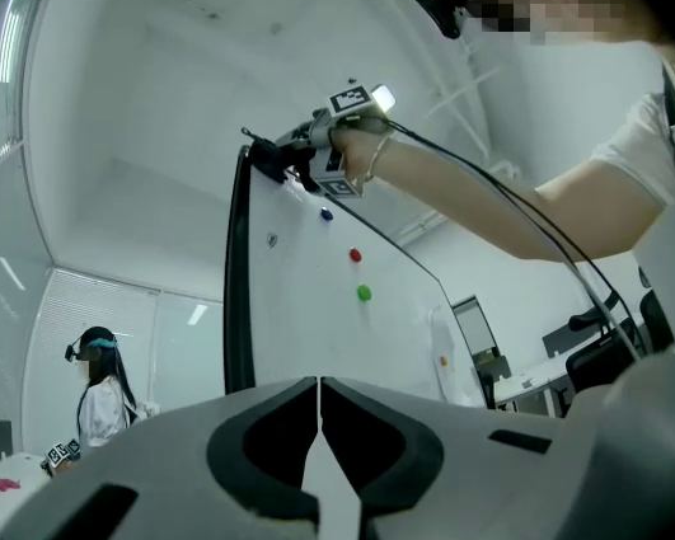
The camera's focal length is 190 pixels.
camera to the point at column 404, row 296 distance pls
(A) 0.24 m
(B) 0.47 m
B
Who's closer to the camera, the point at column 425, row 212 or the point at column 390, row 348?
(A) the point at column 425, row 212
(B) the point at column 390, row 348
B
depth of the point at column 376, row 205
(A) 2.92 m
(B) 5.73 m
(C) 11.26 m
A
